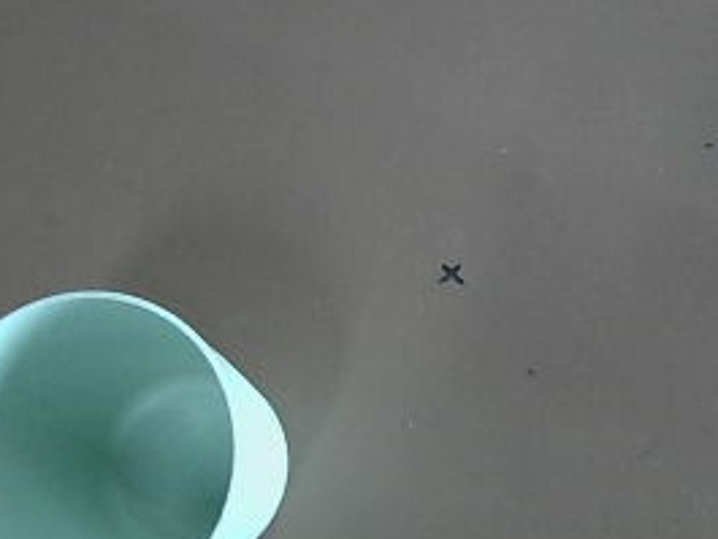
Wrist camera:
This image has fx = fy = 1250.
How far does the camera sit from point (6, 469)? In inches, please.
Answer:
Maybe 13.1 in.
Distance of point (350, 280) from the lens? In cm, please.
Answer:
I'd say 37.4 cm.
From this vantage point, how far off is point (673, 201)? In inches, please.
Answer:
14.1 in from the camera.
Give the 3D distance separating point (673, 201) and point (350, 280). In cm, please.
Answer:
I get 9.8 cm.
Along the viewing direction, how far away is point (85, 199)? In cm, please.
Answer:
Around 39.5 cm.
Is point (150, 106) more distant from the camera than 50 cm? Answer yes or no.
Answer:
no
